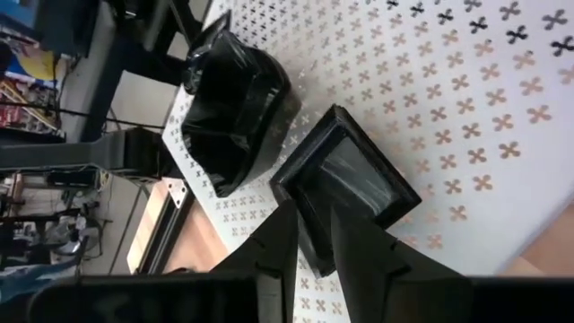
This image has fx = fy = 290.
Would a 4 inches advance of the TCP along its approach vector fall short of the glossy black wavy-edged square plate at (337,174)? Return a boolean. -> false
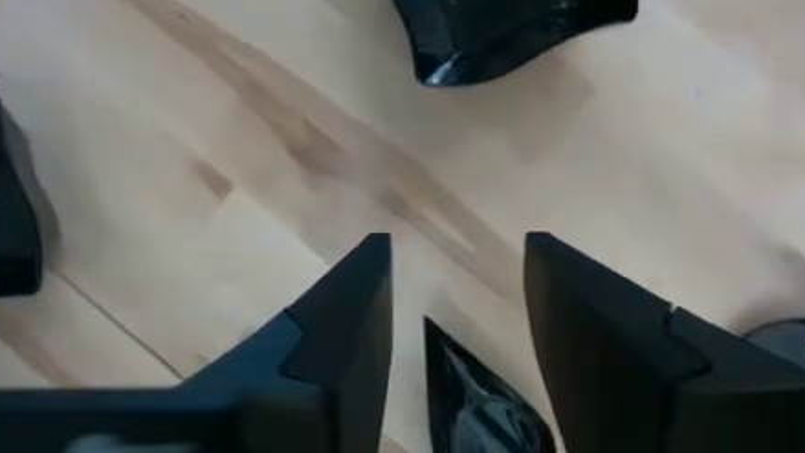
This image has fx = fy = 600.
Would a 1.6 inches advance of the TCP along its approach vector fall short of the black teardrop plate at (494,442)? Return a boolean. -> true
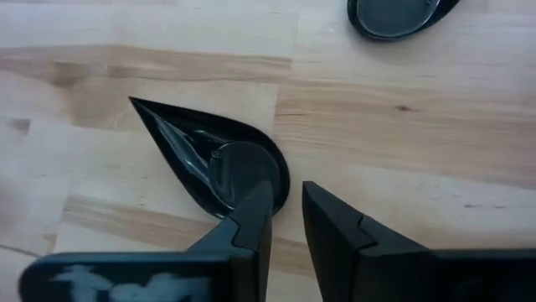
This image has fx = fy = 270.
Would a 0.9 inches advance of the TCP along its approach vector fall short of the glossy black teardrop plate at (224,158)? Return a boolean. -> true
